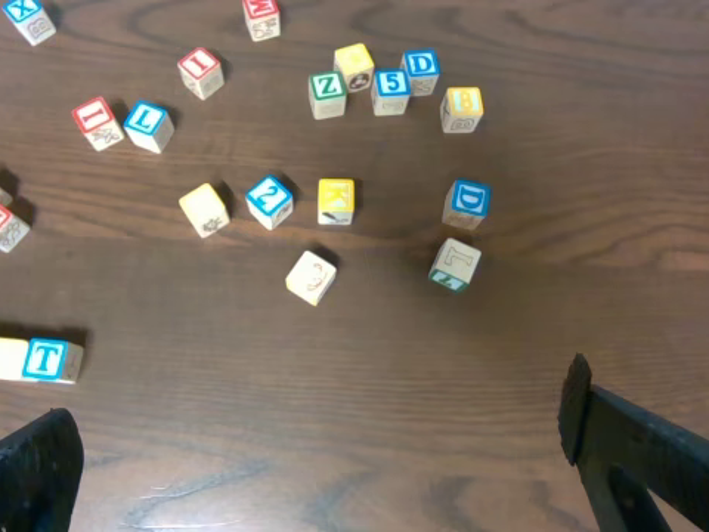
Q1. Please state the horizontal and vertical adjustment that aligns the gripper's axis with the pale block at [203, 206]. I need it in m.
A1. left: 0.094 metres; down: 0.053 metres

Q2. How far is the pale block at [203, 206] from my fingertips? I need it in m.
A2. 0.334 metres

